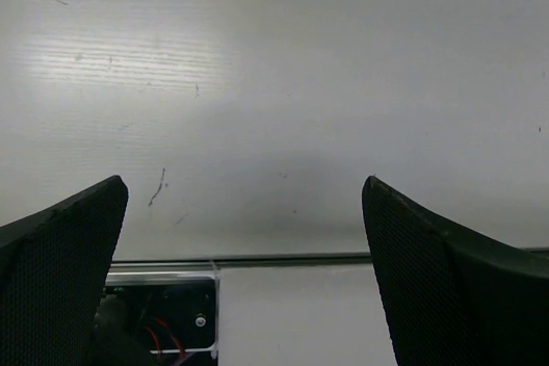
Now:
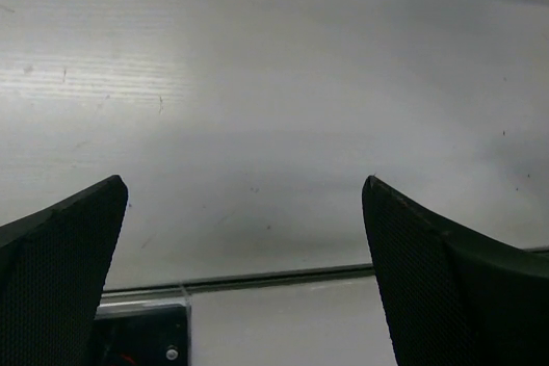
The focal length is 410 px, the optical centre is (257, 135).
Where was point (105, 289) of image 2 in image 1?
[143, 260]
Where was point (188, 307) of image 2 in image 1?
[217, 280]
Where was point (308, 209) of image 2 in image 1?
[334, 195]
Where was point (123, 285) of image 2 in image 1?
[158, 257]
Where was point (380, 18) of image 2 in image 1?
[412, 10]
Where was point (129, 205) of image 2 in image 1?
[165, 185]
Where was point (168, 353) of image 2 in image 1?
[197, 320]
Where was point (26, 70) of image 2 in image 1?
[76, 58]
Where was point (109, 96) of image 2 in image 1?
[150, 83]
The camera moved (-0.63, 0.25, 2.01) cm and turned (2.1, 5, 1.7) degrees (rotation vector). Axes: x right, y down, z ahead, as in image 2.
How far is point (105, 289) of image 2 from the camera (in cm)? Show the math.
Same point in image 1: (143, 260)
Lens distortion: small
Corrected for the turn = (143, 260) rotated by (-2.1, -5, -1.7) degrees = (106, 285)
Parallax in y = 285 − 289 = -4 px, too small to triangulate
Depth ≈ 36.8 cm
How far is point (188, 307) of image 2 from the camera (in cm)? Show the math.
Same point in image 1: (217, 280)
Lens distortion: small
Corrected for the turn = (217, 280) rotated by (-2.1, -5, -1.7) degrees = (184, 301)
Parallax in y = 301 − 307 = -6 px, too small to triangulate
Depth ≈ 37.8 cm
